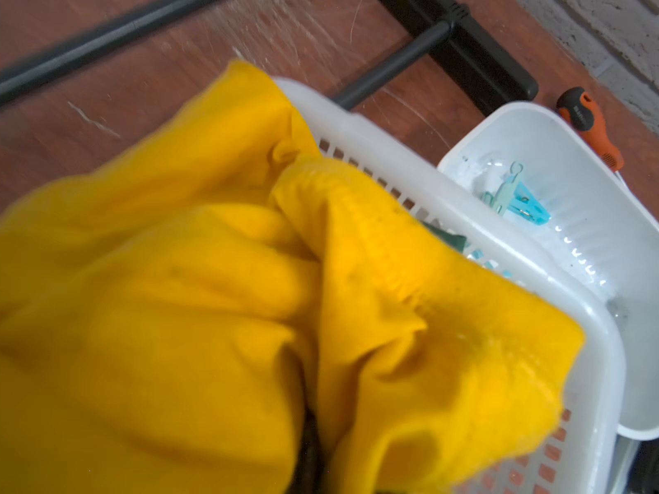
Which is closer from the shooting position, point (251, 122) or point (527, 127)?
point (251, 122)

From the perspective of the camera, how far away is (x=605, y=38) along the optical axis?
367 millimetres

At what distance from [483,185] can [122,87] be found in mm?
361

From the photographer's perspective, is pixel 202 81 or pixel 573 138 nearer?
pixel 573 138

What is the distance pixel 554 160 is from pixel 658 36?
264 mm

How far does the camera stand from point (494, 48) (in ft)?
0.960

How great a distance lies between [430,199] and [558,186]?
193 millimetres

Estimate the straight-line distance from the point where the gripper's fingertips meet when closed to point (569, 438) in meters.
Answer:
0.139

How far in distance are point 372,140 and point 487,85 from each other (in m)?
0.224

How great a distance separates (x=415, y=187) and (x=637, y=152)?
0.389 metres

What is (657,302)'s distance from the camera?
24.3 centimetres

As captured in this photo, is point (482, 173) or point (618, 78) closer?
point (482, 173)

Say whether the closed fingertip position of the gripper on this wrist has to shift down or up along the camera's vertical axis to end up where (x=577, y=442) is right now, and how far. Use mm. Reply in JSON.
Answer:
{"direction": "down", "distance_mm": 42}

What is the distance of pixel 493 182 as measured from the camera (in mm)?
285

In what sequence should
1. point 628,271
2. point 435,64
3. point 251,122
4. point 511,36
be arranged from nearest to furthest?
1. point 251,122
2. point 628,271
3. point 435,64
4. point 511,36

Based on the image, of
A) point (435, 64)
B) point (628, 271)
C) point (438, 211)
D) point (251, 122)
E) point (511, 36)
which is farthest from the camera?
point (511, 36)

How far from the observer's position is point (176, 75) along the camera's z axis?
277mm

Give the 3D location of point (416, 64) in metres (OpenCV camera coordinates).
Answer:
(0.100, -0.196, 0.321)

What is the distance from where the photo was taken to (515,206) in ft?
0.920

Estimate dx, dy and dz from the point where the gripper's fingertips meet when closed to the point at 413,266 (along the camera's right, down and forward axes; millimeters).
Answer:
(23, -47, -9)

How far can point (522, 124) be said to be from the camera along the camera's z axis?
0.252 meters

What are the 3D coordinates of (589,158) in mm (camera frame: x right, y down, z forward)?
(228, -73, 238)

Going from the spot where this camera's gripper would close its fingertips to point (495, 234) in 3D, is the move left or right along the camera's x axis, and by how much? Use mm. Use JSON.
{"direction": "right", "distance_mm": 94}

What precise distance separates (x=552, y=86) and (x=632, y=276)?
237 millimetres

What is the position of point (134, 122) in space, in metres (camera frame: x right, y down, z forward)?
(-0.175, -0.105, 0.260)

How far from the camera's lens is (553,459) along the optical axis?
0.464 ft

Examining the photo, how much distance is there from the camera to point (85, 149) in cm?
24.8
